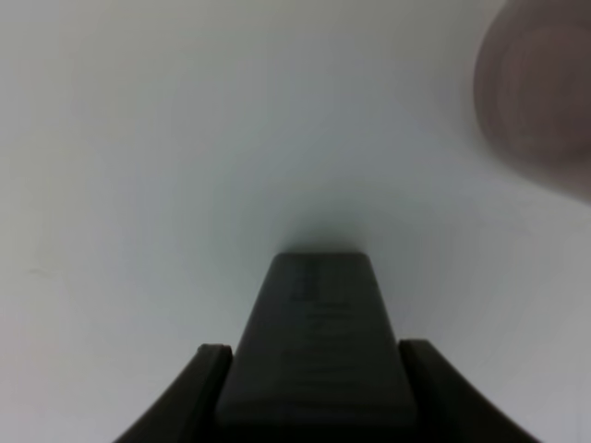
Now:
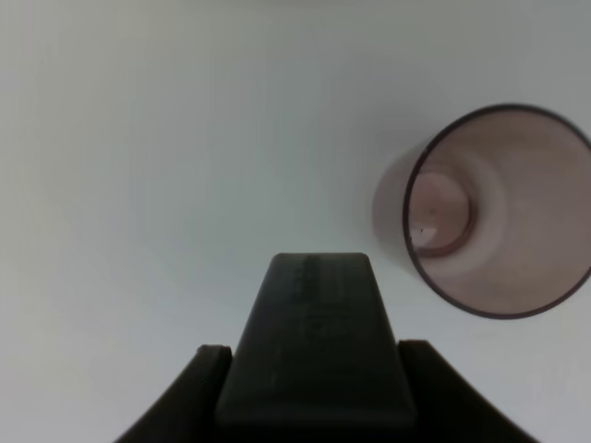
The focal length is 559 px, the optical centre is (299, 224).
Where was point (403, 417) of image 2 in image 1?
on the gripper
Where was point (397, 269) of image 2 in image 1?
[506, 174]
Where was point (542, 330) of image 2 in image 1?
out of view
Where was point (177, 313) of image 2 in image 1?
[172, 256]
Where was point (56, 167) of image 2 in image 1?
out of view
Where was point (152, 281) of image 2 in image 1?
[130, 209]
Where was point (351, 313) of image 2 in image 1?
on the gripper
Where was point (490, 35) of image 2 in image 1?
out of view
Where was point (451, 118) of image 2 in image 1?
out of view
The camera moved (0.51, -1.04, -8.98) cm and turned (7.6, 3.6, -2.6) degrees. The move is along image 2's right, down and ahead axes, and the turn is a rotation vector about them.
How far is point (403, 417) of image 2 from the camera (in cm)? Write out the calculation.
Match in image 1: it moves with the camera, so can't triangulate
Estimated depth ~ 8.4 cm
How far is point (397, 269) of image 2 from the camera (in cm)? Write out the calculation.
Match in image 1: (506, 174)
Lens distortion: small
Corrected for the turn = (506, 174) rotated by (-7.6, -3.6, 2.6) degrees = (467, 257)
Parallax in x = 467 - 397 = 70 px
Pixels from centre = 467 - 299 = 168 px
Depth = (focal length * move right - pixels from centre * move ahead) / parallax = (559 * 0.51 - 168 * (-8.98)) / 70 = (285.09 - (-1508.64)) / 70 = 1793.73 / 70 = 25.6 cm
